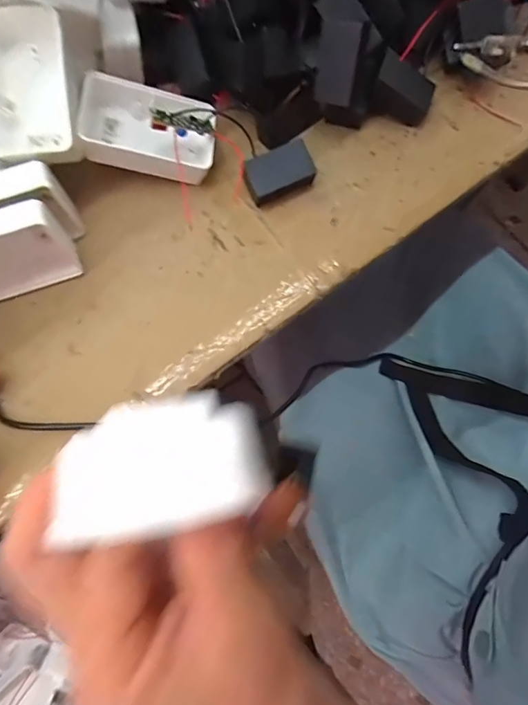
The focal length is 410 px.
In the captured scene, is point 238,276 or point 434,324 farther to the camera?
point 434,324

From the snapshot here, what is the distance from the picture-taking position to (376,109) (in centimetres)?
31.7

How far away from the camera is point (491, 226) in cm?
115.6

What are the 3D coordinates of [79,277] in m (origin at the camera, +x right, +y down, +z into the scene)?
(-0.134, -0.055, 0.297)

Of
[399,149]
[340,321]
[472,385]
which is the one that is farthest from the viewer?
[340,321]

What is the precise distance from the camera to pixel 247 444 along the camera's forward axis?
0.12m

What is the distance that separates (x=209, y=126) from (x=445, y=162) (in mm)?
182

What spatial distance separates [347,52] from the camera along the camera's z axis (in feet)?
0.89

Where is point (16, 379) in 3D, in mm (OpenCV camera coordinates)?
(-169, 18, 282)

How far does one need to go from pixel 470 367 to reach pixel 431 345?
0.157ft

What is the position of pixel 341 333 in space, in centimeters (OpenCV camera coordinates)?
(13.7, -3.6, 74.4)

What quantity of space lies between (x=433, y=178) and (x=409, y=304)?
0.38m

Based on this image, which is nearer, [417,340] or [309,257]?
[309,257]

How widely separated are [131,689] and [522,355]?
18.72 inches

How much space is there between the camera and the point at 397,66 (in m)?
0.30

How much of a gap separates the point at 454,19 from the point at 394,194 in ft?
0.44

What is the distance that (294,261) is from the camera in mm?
299

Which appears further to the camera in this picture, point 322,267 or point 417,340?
point 417,340

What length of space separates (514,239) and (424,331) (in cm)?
87.8

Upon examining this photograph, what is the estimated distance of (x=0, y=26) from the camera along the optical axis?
0.27 metres

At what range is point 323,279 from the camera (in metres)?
0.30

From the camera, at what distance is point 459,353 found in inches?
19.07

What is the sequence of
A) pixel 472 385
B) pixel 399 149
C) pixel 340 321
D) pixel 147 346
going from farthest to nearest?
pixel 340 321
pixel 472 385
pixel 399 149
pixel 147 346
